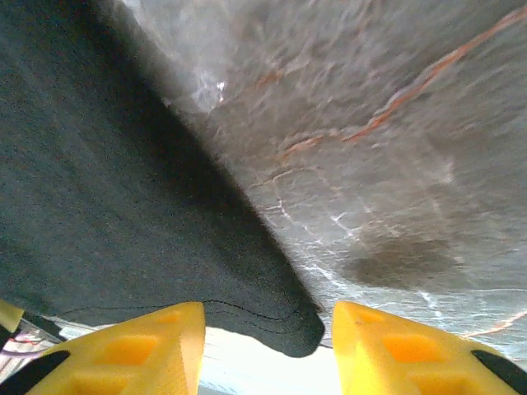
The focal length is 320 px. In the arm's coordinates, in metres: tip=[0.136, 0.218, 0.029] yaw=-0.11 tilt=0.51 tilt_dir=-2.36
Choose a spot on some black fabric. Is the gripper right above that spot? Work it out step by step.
Black fabric: at (123, 224)
Going straight down, the gripper lands at: (282, 275)
Offset right in the picture ≈ -0.053 m
Offset up in the picture ≈ 0.008 m
Picture right, in the arm's axes = (cos(yaw), sin(yaw)) = (cos(-0.11), sin(-0.11)) = (0.994, -0.110)
Picture up, in the arm's axes = (-sin(yaw), cos(yaw)) = (0.110, 0.994)
Move = offset right × picture right + offset up × picture up = -0.053 × (0.994, -0.110) + 0.008 × (0.110, 0.994) = (-0.052, 0.014) m
Goal = tip + move = (0.136, 0.218) + (-0.052, 0.014) = (0.084, 0.232) m
Distance to move = √((-0.052)² + 0.014²) = 0.054 m
Lined up (within 0.02 m)? 0.054 ≥ 0.02, so no
